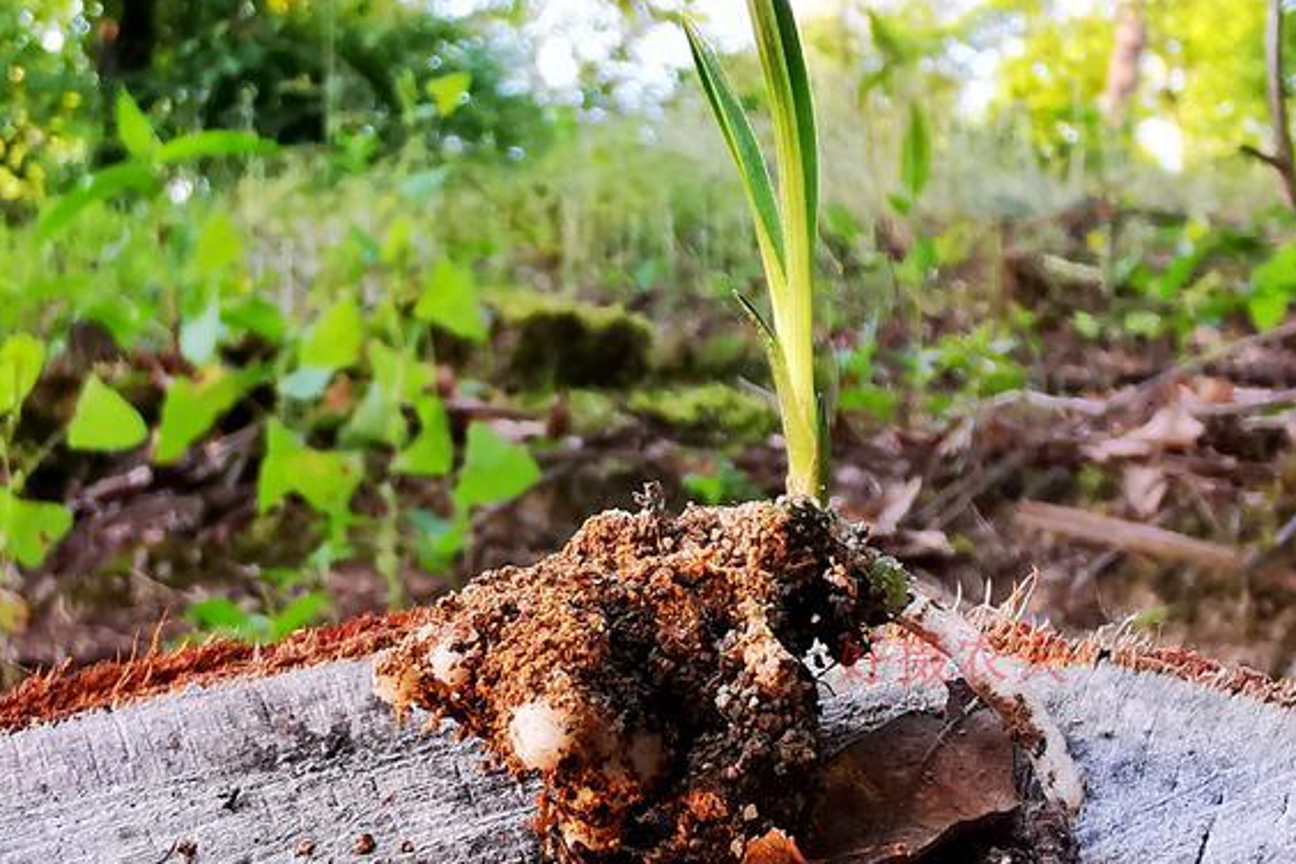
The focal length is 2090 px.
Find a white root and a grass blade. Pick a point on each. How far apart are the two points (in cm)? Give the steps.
White root: at (1000, 695), depth ≈ 30.6 cm
Grass blade: at (741, 148), depth ≈ 31.4 cm
Offset in the image plane ≈ 8.9 cm
Depth offset = 31.4 − 30.6 = 0.8 cm
Total distance = √(offset in the image plane² + depth offset²) = √(8.9² + 0.8²) = 8.9 cm
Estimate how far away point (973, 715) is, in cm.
30.9
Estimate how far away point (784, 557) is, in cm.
29.3
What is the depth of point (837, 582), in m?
0.292
